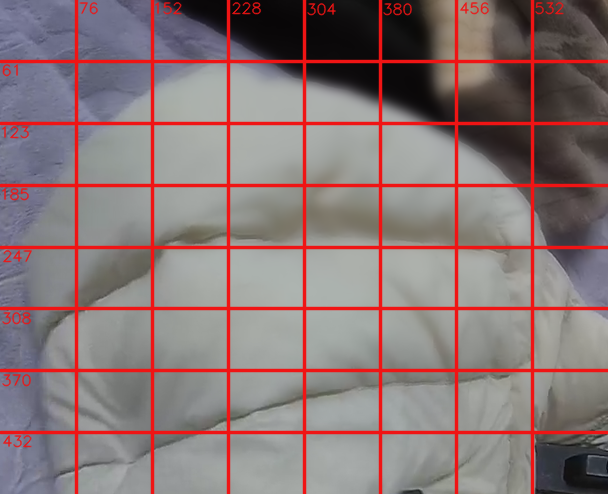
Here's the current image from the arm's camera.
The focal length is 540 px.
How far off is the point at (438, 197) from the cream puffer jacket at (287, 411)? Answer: It's about 3.3 inches.
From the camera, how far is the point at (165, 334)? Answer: It's 4.9 inches away.
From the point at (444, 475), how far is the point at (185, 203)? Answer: I get 3.8 inches.
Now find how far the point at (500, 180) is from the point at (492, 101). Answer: Somewhere around 6.8 inches.
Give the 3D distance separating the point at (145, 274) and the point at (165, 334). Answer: Roughly 0.7 inches.
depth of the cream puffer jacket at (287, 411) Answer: It's roughly 4.6 inches from the lens.
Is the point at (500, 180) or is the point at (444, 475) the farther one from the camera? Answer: The point at (500, 180).
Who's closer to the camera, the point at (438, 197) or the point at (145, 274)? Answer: the point at (145, 274)
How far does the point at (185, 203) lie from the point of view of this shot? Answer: It's 5.3 inches away.
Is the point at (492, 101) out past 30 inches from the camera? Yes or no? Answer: No
